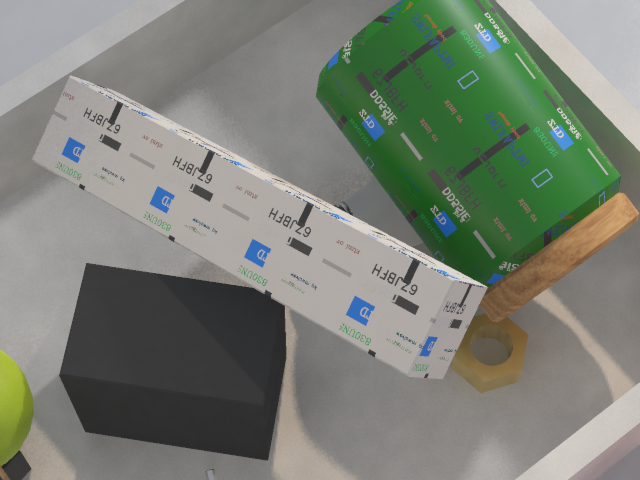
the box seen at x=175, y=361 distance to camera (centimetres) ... 63.2
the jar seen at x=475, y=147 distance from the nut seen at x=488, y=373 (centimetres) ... 12.1
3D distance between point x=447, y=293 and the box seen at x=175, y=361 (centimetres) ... 12.5
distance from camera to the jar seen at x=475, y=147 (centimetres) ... 63.5
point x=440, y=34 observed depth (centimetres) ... 64.1
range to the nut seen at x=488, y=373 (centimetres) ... 70.1
